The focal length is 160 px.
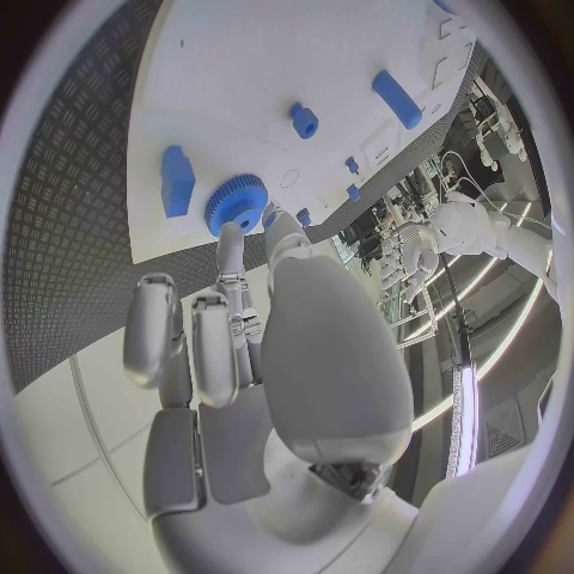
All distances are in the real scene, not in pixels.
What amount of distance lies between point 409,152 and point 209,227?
472 millimetres

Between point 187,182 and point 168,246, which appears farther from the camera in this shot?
point 168,246

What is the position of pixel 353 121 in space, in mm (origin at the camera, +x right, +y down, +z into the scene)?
(69, -129, 118)

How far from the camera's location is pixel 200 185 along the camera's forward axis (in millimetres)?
99

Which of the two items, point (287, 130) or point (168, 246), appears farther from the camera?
point (168, 246)

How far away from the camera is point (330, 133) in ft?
0.400

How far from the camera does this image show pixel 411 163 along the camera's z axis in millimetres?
373

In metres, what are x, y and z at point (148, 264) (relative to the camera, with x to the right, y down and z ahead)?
(-0.139, -0.018, 0.134)

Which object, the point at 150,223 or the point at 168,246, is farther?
the point at 168,246

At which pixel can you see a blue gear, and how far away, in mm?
(236,201), 120 mm

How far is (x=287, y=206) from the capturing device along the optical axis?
216mm

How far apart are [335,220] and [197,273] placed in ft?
1.389

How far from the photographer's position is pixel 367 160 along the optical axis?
8.17 inches

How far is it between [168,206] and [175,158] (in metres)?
0.020

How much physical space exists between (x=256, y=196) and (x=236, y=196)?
0.021 meters

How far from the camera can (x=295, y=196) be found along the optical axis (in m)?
0.206

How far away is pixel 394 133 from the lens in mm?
165

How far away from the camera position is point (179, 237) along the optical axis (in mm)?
135
